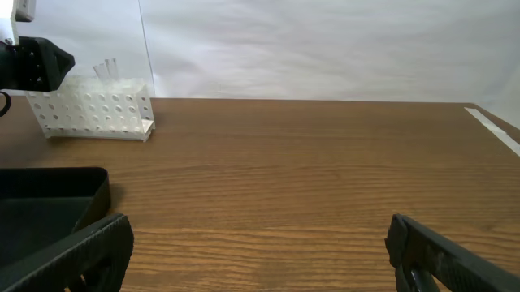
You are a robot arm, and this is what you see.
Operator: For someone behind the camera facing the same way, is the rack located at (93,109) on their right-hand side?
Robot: no
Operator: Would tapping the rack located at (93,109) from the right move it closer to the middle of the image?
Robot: no
